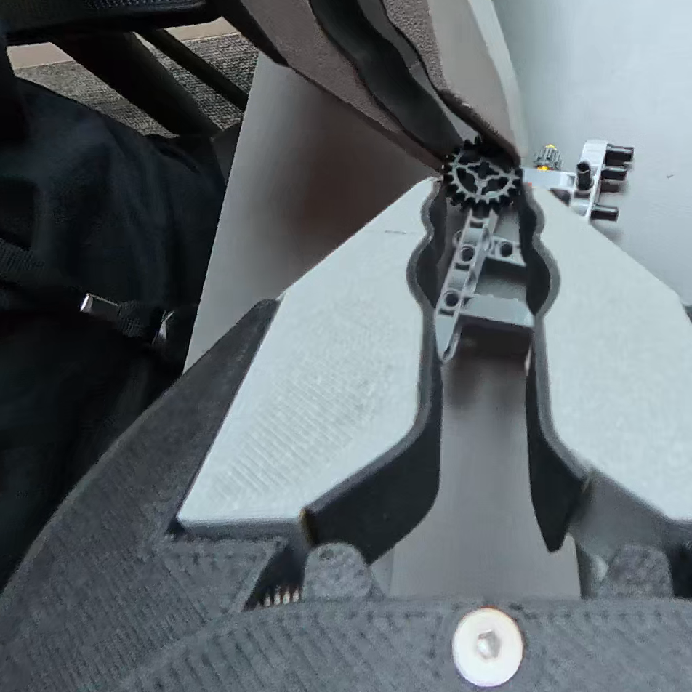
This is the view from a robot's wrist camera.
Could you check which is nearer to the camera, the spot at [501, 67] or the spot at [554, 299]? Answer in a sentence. The spot at [554, 299] sits closer.
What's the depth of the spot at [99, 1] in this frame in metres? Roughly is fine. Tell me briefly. About 0.36 m from the camera.
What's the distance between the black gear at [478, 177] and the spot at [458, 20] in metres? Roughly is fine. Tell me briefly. 0.04 m
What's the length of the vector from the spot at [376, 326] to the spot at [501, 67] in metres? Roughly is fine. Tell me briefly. Around 0.08 m, point to point.
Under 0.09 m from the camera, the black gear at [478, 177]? No
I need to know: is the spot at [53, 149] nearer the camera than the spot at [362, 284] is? No
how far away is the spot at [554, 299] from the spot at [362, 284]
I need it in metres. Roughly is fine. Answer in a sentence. My estimate is 0.03 m.
